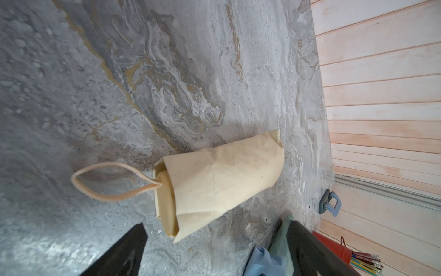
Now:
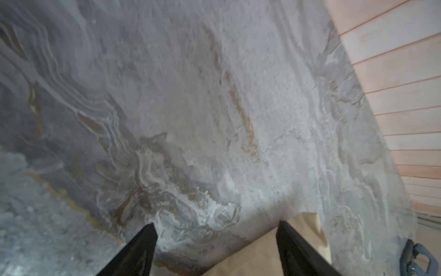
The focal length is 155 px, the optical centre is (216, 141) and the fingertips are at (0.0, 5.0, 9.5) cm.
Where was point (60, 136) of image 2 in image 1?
out of view
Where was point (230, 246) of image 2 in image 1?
[214, 142]
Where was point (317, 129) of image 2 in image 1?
[284, 75]
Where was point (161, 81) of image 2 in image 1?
out of view
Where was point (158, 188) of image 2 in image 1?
[163, 66]
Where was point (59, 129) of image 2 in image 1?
out of view
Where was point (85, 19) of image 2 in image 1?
out of view
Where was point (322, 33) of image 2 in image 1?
out of view
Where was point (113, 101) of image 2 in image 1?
out of view
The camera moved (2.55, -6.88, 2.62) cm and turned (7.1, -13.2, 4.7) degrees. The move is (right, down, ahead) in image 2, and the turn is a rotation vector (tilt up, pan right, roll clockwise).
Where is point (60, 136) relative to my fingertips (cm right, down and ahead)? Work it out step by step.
Match in image 1: out of view, so can't triangulate
Estimated depth: about 8.5 cm
Right of the camera = (x - centre x) * depth / focal length = (60 - 216) * 8.5 / 155 = -8.6 cm
Down from the camera = (y - centre y) * depth / focal length = (136 - 141) * 8.5 / 155 = -0.3 cm
From the fingertips = (right, down, depth) - fingertips = (-8.6, -0.3, 8.5) - (0.0, 5.0, 9.5) = (-8.6, -5.3, -1.0) cm
If I closed now, would that point be between the fingertips? no
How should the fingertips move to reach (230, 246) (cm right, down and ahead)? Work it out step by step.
Match in image 1: (214, 142)
Lens distortion: small, but non-square pixels can throw off triangulation
Estimated depth: about 14.2 cm
Right of the camera: about 1.3 cm
Down from the camera: about 9.0 cm
From the fingertips = (right, down, depth) - fingertips = (1.3, 9.0, 14.2) - (0.0, 5.0, 9.5) = (1.3, 4.0, 4.7) cm
If I closed now, would that point be between the fingertips? no
